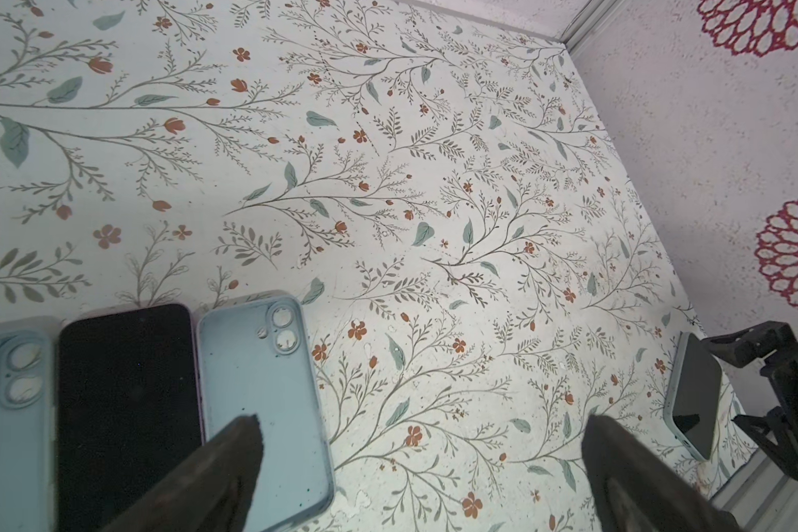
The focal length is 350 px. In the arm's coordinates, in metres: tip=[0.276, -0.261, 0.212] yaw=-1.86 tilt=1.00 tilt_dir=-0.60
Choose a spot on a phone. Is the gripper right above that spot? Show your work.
Phone: at (126, 371)
Spot straight below the gripper: (301, 429)
Offset right in the image ≈ -0.115 m
Offset up in the image ≈ 0.033 m
Image right, in the arm's axes = (cos(yaw), sin(yaw)) = (cos(-1.86), sin(-1.86)) = (-0.285, -0.958)
Image up, in the arm's axes = (-sin(yaw), cos(yaw)) = (0.958, -0.285)
Move = offset right × image right + offset up × image up = -0.115 × (-0.285, -0.958) + 0.033 × (0.958, -0.285) = (0.064, 0.101) m
Goal = tip + move = (0.276, -0.261) + (0.064, 0.101) = (0.340, -0.160) m
Length of the move = √(0.064² + 0.101²) = 0.120 m
Lined up (within 0.02 m)? 0.120 ≥ 0.02, so no
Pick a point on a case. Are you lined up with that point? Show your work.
Case: at (23, 401)
Spot straight below the gripper: (301, 429)
Offset right in the image ≈ -0.162 m
Offset up in the image ≈ 0.015 m
Image right, in the arm's axes = (cos(yaw), sin(yaw)) = (cos(-1.86), sin(-1.86)) = (-0.285, -0.958)
Image up, in the arm's axes = (-sin(yaw), cos(yaw)) = (0.958, -0.285)
Move = offset right × image right + offset up × image up = -0.162 × (-0.285, -0.958) + 0.015 × (0.958, -0.285) = (0.061, 0.151) m
Goal = tip + move = (0.276, -0.261) + (0.061, 0.151) = (0.337, -0.110) m
Length of the move = √(0.061² + 0.151²) = 0.163 m
Lined up (within 0.02 m)? 0.163 ≥ 0.02, so no
